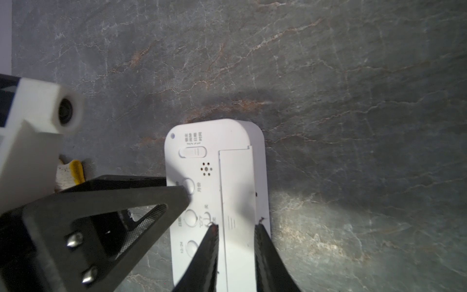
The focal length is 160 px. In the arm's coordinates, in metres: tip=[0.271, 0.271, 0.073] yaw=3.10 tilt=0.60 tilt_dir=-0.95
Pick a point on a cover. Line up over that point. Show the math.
Cover: pixel (235, 189)
Going straight down, the gripper lands at: (244, 223)
Offset right in the picture ≈ -0.007 m
Offset up in the picture ≈ 0.021 m
Picture right, in the arm's axes = (cos(yaw), sin(yaw)) = (cos(3.10), sin(3.10)) = (-0.999, 0.042)
Picture up, in the arm's axes = (-sin(yaw), cos(yaw)) = (-0.042, -0.999)
Move = offset right × picture right + offset up × picture up = -0.007 × (-0.999, 0.042) + 0.021 × (-0.042, -0.999) = (0.006, -0.021) m
New position = tip + move = (0.271, 0.271) + (0.006, -0.021) = (0.277, 0.250) m
Distance to move = √(0.006² + (-0.021)²) = 0.022 m
Lined up before the move (within 0.02 m)? 0.022 ≥ 0.02, so no
